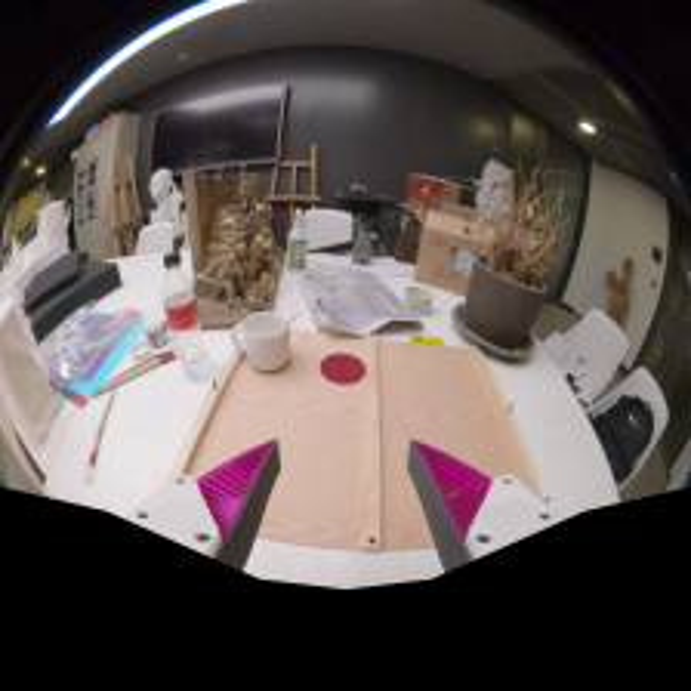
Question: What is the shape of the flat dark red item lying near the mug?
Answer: Round, like a disc

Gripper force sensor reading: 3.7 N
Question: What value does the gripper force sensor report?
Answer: The gripper force sensor reports 3.7 N.

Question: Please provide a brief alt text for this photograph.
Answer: A two-fingered gripper faces a cluttered table in a room with a dark wall and a mounted screen.

Question: Can you see whether the white table at pixel (550, 402) or the tan mat at pixel (340, 433) is farther from the camera? Tell me briefly.
Answer: It would be the white table.

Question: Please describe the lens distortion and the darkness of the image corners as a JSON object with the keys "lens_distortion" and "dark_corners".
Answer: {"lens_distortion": "strong fisheye", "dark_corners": true}

Question: How long would a straight line from the red label at pixel (183, 316) to the dark red round coaster at pixel (343, 368) be in centimeters? Roughly is fine. Tell me briefly.
Answer: Roughly 32 cm.

